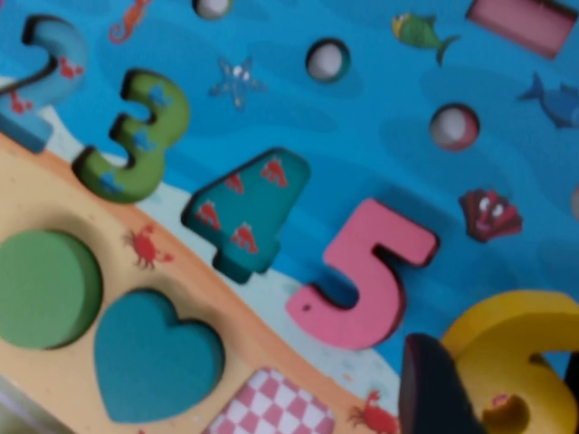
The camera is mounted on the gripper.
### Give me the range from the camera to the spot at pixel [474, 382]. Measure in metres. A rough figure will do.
0.12 m.

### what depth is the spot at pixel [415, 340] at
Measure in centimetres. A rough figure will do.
11 cm.

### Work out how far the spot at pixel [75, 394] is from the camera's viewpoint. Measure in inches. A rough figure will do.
7 in.

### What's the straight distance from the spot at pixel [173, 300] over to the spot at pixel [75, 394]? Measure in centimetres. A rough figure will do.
4 cm.

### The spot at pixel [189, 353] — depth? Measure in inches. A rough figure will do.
6 in.

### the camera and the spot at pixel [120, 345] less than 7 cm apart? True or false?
False.

